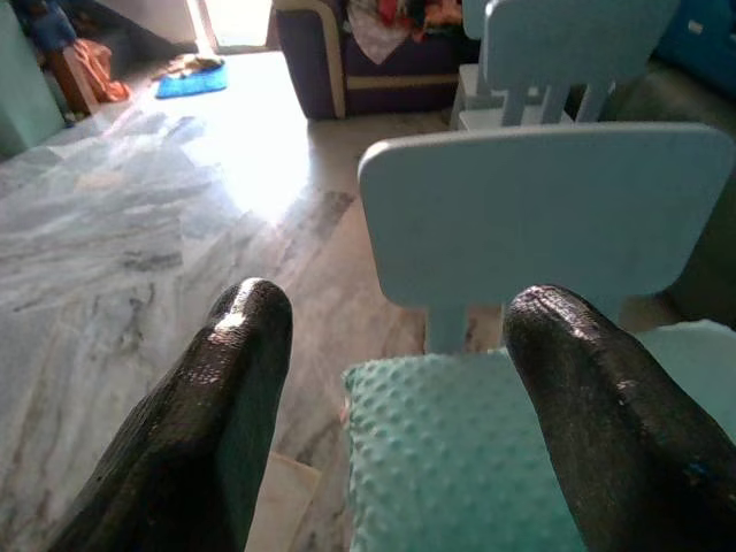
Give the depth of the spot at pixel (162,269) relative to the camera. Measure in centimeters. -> 133.1 cm
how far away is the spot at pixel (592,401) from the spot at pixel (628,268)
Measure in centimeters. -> 52.8 cm
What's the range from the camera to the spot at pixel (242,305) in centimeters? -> 8.8 cm
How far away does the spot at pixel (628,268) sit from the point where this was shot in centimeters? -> 53.2 cm
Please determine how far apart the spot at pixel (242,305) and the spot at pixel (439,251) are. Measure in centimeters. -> 43.3 cm
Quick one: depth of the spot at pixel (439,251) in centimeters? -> 50.9 cm
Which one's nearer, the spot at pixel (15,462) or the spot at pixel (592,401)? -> the spot at pixel (592,401)
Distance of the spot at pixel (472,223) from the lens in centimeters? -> 49.3 cm
